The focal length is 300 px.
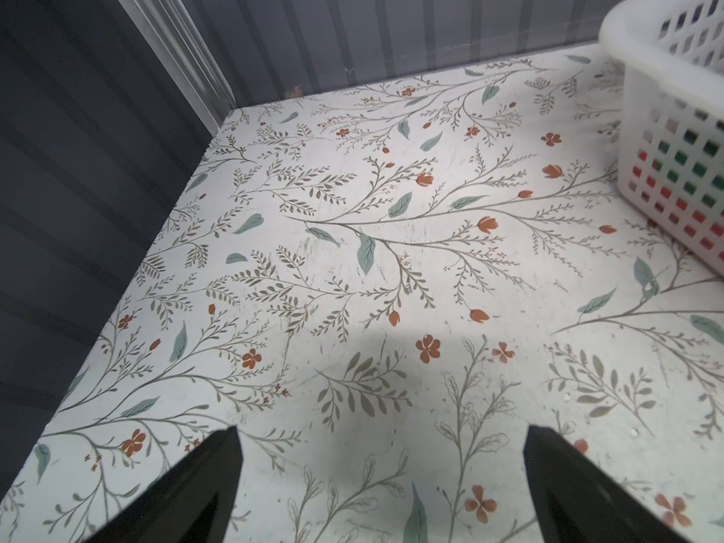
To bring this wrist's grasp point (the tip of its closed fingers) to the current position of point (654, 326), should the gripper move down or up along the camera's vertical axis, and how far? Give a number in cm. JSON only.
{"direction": "up", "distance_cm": 2.1}

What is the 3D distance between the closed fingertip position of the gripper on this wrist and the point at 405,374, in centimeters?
9.9

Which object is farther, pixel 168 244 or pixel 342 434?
pixel 168 244

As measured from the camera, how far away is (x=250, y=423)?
20.1 centimetres

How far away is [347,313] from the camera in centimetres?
22.5

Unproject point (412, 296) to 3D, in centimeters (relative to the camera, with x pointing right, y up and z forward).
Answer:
(3.7, -1.7, 21.8)

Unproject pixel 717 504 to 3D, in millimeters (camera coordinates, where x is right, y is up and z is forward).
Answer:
(157, -96, 125)

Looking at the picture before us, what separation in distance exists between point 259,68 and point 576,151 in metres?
0.432

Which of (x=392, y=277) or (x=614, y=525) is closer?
(x=614, y=525)

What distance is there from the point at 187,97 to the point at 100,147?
0.164 metres

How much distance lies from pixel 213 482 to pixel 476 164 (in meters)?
0.276

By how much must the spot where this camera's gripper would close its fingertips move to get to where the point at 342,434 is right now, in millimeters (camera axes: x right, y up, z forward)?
(-16, -41, 88)

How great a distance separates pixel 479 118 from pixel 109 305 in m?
0.429

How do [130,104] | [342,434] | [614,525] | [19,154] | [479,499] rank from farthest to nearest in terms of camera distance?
[130,104] → [19,154] → [342,434] → [479,499] → [614,525]

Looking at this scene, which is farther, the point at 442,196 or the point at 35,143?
the point at 35,143

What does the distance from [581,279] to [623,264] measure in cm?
2.8

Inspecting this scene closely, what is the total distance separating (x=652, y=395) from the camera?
151mm

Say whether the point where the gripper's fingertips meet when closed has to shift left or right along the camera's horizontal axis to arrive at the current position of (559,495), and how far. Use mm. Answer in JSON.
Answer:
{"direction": "right", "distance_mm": 47}

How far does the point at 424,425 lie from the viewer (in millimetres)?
173

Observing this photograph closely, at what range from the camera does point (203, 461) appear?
0.271ft

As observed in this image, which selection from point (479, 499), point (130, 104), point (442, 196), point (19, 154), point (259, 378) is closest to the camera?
point (479, 499)

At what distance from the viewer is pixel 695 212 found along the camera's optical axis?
0.156 metres

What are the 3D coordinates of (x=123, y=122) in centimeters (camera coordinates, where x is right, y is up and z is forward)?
(-27.8, 16.4, 37.3)

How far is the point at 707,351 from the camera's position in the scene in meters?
0.154

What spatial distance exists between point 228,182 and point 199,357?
197 mm

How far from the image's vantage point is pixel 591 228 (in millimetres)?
208

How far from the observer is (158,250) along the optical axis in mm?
320
